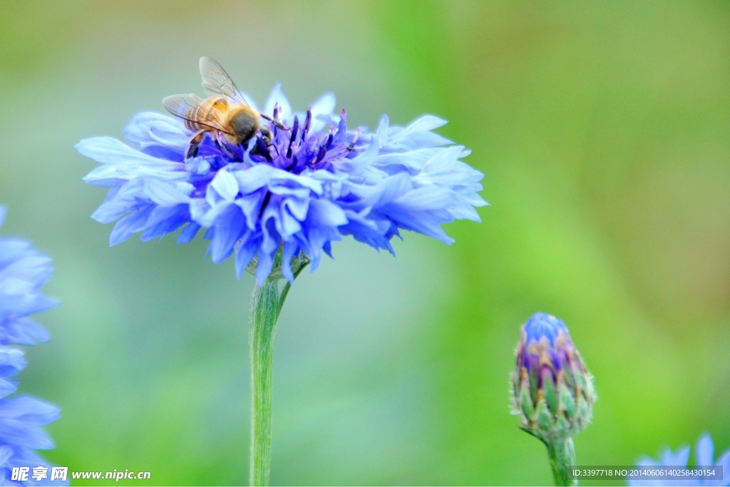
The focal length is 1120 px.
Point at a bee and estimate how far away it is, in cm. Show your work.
Position in the image: (219, 112)
Edge pixels: (166, 97), (271, 136)
Span in pixels = √((271 − 166)² + (136 − 97)²) = 112 px
True span ≈ 1.3 cm
Depth = focal length × true span ÷ span in pixels = 1120 × 1.3 ÷ 112 = 13.0 cm
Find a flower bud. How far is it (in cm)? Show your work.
Position in the image: (551, 381)
Edge pixels: (540, 312), (559, 438)
Span in pixels = √((559 − 540)² + (438 − 312)²) = 127 px
True span ≈ 1.3 cm
Depth = focal length × true span ÷ span in pixels = 1120 × 1.3 ÷ 127 = 11.5 cm
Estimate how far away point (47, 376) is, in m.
0.168
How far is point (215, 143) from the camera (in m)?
0.122
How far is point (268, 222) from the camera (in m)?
0.107
